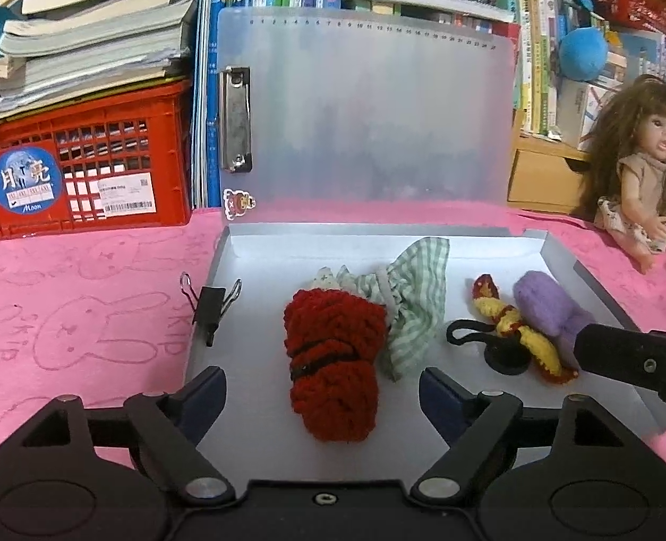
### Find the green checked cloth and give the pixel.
column 417, row 298

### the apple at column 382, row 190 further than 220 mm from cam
Not found.

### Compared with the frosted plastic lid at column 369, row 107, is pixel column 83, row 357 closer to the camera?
Yes.

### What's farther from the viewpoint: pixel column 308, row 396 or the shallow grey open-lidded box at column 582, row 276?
The shallow grey open-lidded box at column 582, row 276.

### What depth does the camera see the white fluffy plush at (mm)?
Not in the image.

